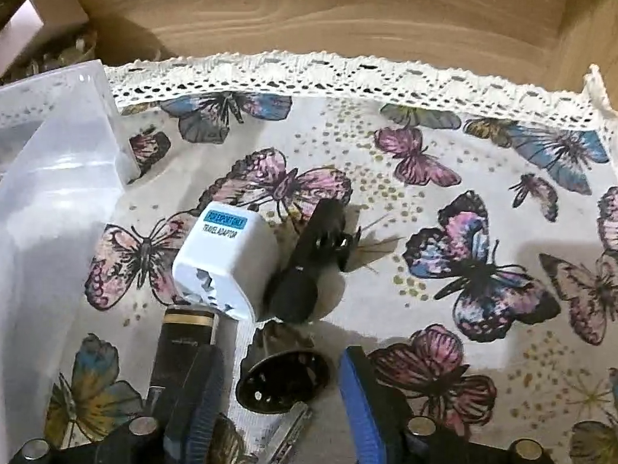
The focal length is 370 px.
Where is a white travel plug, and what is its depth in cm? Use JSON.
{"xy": [224, 267], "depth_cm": 12.4}
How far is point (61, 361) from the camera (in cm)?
14.0
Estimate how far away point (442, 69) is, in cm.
21.0
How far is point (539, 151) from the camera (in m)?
0.19
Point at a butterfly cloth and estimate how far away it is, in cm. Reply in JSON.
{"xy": [500, 296], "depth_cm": 14.5}
